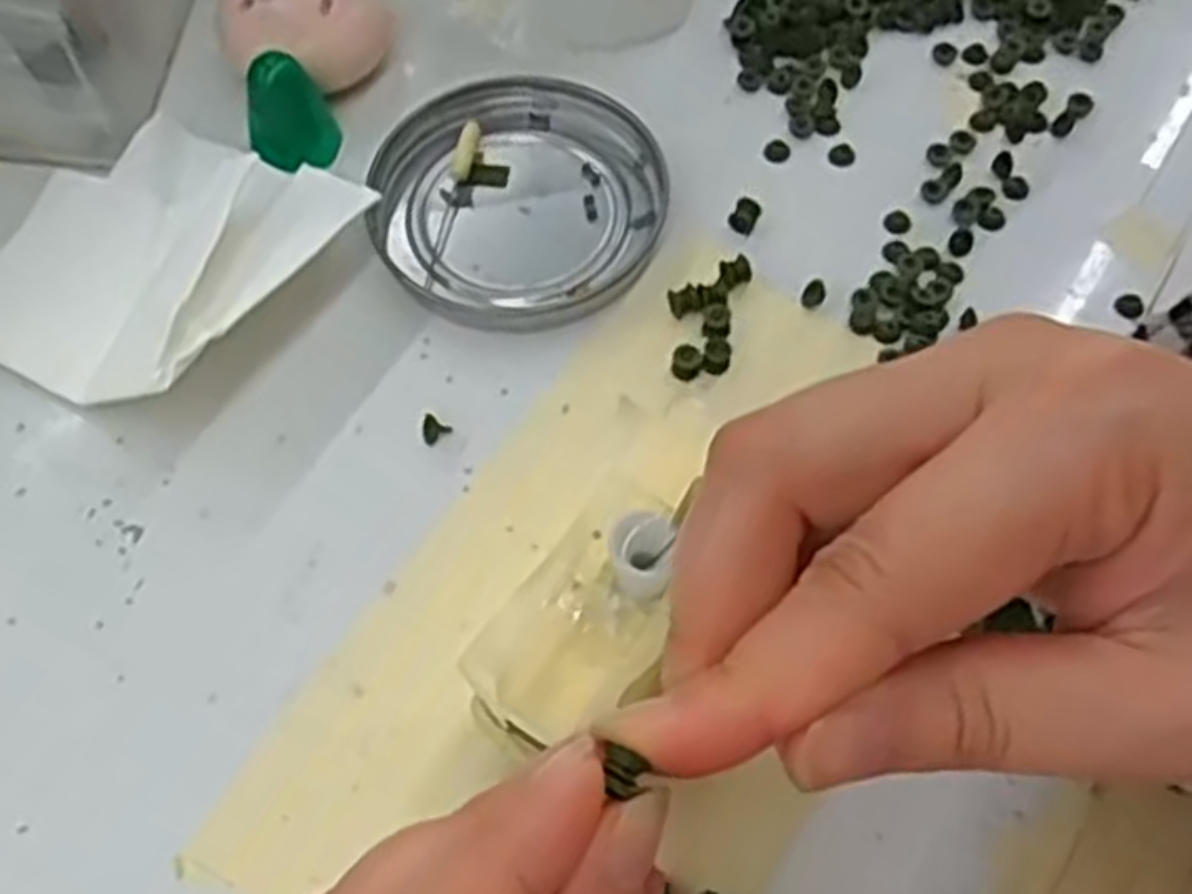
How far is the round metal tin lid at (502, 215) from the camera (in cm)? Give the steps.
Opposite edges: (367, 209), (668, 207)
True span ≈ 8.1 cm
Apparent span = √((668 - 367)² + (209 - 207)²) = 301 px
Focal length ≈ 1190 px
Depth = focal length · true span / apparent span = 1190 · 8.1 / 301 = 32.0 cm
